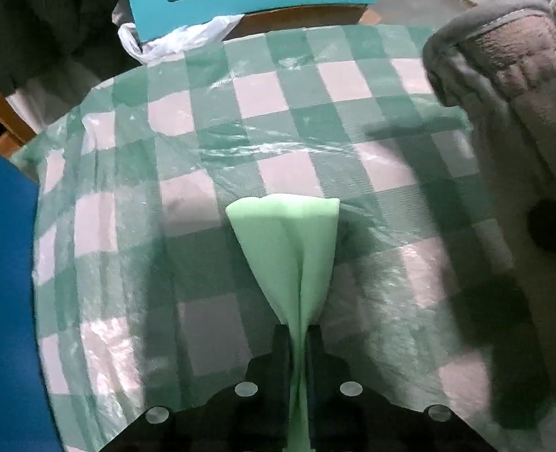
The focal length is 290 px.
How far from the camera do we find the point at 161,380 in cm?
11.0

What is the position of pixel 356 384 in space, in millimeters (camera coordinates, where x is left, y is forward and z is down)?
(-23, 73, 46)

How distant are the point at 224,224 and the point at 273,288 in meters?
0.04

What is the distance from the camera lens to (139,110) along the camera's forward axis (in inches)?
6.58

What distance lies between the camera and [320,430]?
0.200 feet

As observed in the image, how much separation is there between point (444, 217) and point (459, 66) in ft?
0.32

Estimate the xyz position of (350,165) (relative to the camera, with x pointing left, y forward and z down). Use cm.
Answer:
(-4.1, 16.0, -3.5)

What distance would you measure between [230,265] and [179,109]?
0.11 meters

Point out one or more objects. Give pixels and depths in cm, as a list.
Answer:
- checked desk (212, 140): 16.4 cm
- green cloth (291, 243): 13.1 cm

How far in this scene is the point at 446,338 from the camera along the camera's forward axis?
125mm

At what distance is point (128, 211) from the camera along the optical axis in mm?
141

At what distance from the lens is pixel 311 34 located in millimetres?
182

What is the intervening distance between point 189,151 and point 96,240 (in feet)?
0.24

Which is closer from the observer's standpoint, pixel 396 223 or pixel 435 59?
pixel 435 59

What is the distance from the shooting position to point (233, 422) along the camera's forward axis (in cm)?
6.1

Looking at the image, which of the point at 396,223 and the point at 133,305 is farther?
the point at 396,223

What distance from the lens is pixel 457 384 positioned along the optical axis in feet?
0.37

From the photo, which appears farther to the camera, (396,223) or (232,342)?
(396,223)
